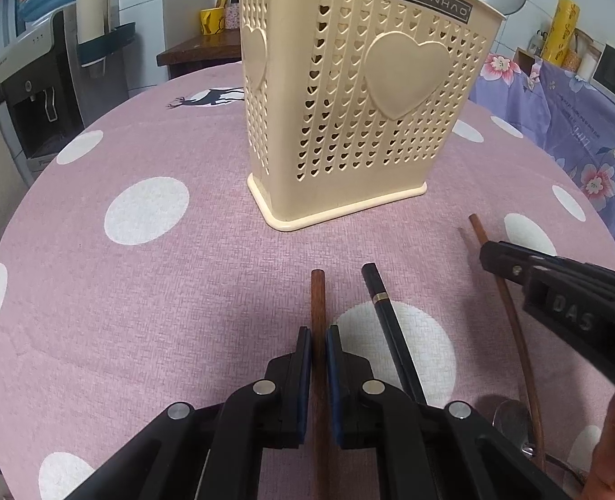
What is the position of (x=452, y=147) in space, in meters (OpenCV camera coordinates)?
(0.161, -0.118, 0.267)

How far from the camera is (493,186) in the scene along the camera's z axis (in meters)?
0.23

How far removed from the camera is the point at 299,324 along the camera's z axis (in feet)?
0.44

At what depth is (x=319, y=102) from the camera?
0.11 meters

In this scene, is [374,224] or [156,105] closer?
[374,224]

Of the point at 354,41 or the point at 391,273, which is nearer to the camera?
the point at 354,41

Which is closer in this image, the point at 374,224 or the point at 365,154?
the point at 365,154

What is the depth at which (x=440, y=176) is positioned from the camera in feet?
0.74

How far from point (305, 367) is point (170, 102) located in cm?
35.6

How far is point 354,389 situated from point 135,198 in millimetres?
197

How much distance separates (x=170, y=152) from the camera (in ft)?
0.71

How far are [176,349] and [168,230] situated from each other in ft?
0.26

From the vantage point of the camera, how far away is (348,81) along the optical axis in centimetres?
10.4

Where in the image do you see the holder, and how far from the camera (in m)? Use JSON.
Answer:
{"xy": [354, 109], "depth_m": 0.119}

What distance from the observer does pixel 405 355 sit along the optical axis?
12.2 centimetres

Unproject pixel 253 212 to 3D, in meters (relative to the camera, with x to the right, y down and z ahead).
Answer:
(-0.035, -0.025, 0.178)

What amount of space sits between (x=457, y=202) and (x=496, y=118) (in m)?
0.36

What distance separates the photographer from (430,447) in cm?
5.8
